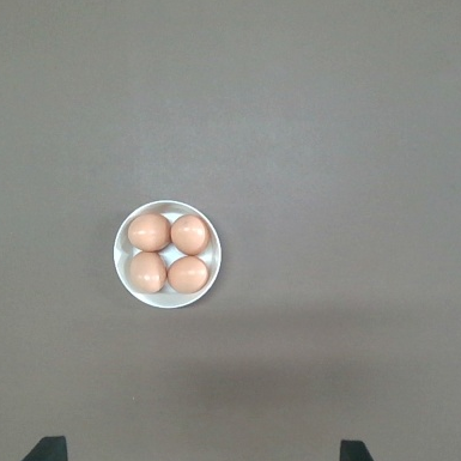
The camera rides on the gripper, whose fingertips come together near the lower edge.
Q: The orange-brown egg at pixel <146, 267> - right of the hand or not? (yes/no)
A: no
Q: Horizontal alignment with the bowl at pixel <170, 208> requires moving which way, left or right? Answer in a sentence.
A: To center on the bowl at pixel <170, 208>, the arm must translate left.
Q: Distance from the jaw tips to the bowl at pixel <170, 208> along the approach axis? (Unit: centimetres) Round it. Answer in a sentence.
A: Moving straight along its axis, the tool tip reaches the level of the bowl at pixel <170, 208> after 38 cm.
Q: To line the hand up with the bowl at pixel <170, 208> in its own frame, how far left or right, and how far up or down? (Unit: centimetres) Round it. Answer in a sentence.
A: To center the bowl at pixel <170, 208> on the tool axis, the gripper moves 6 cm left and 10 cm up.
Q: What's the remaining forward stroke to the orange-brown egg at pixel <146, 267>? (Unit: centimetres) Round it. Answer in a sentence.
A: The forward distance from the fingertips along the gripper's axis to the orange-brown egg at pixel <146, 267> is 36 cm.
